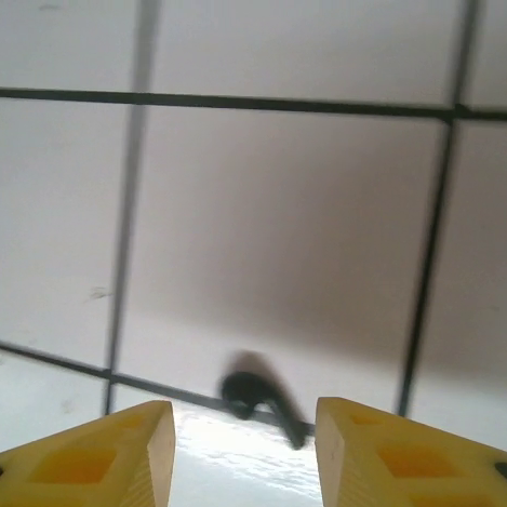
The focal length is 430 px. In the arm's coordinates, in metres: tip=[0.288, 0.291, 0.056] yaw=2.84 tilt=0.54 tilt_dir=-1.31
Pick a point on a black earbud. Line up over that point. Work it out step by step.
Black earbud: at (256, 395)
Going straight down, the gripper lands at: (288, 368)
Gap right in the image: about -0.010 m
Gap up in the image: about -0.009 m
Image right, in the arm's axes = (cos(yaw), sin(yaw)) = (cos(2.84), sin(2.84)) = (-0.955, 0.297)
Image up, in the arm's axes = (-sin(yaw), cos(yaw)) = (-0.297, -0.955)
Move = gap right * image right + gap up * image up = -0.010 * (-0.955, 0.297) + (-0.009) * (-0.297, -0.955) = (0.012, 0.006) m
New position = tip + move = (0.288, 0.291) + (0.012, 0.006) = (0.300, 0.297) m
Distance to move = sqrt(0.012^2 + 0.006^2) = 0.013 m
Already lined up (within 0.02 m)? 0.013 < 0.02, so yes
